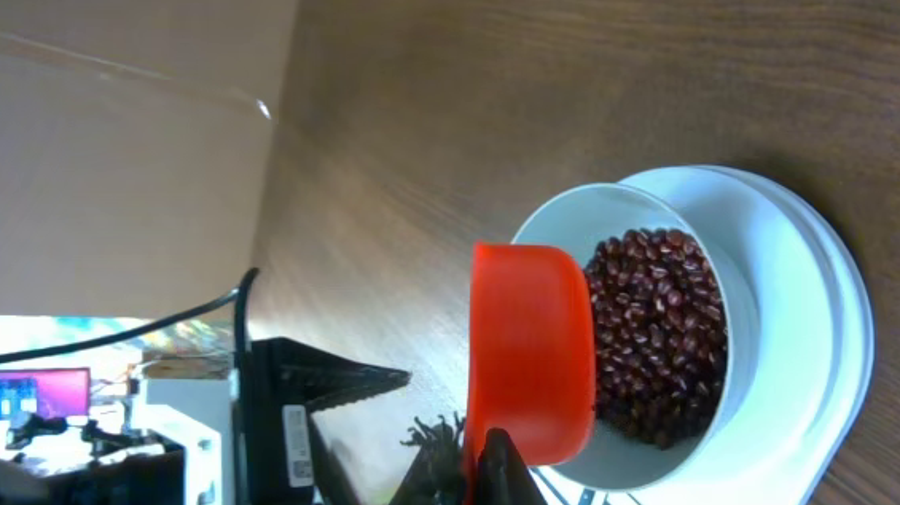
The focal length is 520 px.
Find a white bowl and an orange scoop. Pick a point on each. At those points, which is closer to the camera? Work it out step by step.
White bowl: pixel (594, 211), depth ≈ 23.3 cm
Orange scoop: pixel (531, 314), depth ≈ 10.8 cm
Comparison: 10.8 < 23.3
Closer: orange scoop
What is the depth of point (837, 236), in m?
0.200
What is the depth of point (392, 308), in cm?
51.6
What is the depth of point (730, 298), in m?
0.168
